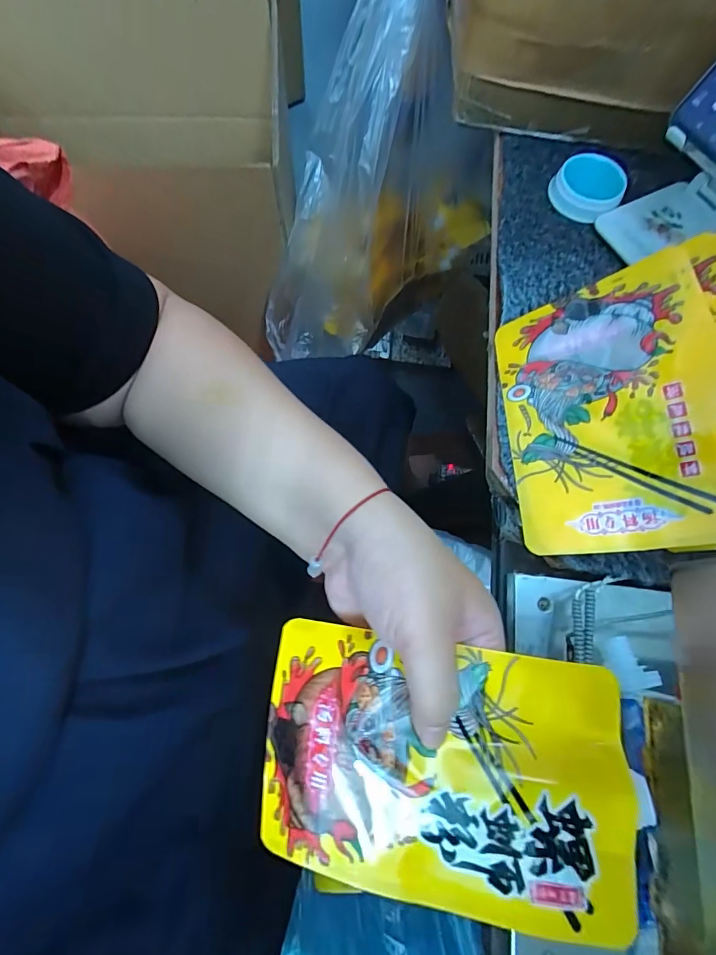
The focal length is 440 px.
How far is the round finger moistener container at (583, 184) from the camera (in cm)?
38.7
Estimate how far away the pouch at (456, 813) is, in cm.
22.0
